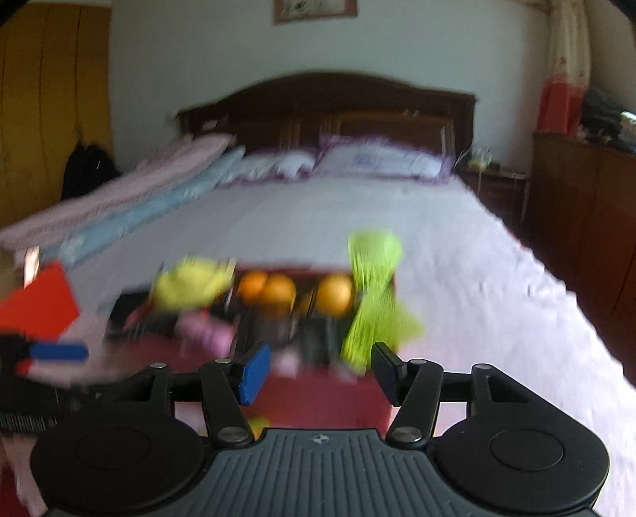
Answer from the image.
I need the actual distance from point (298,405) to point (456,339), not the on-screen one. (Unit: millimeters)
236 mm
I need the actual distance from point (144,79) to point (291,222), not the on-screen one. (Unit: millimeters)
2215 mm
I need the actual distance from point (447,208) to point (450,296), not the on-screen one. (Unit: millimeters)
567 mm
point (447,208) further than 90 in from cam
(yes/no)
no
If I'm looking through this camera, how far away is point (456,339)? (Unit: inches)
13.9 in
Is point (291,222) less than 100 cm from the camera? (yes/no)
yes
